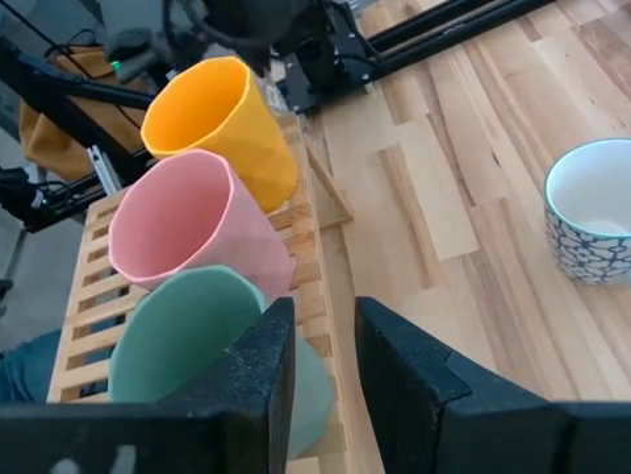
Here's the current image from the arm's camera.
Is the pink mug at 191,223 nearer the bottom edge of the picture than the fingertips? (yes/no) no
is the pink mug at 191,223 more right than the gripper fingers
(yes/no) no
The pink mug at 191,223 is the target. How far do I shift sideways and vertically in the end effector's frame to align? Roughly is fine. left: 8 cm and down: 4 cm
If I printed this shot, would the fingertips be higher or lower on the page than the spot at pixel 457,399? higher
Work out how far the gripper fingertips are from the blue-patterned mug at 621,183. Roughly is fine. roughly 33 cm
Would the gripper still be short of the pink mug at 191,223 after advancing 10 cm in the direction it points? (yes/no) yes
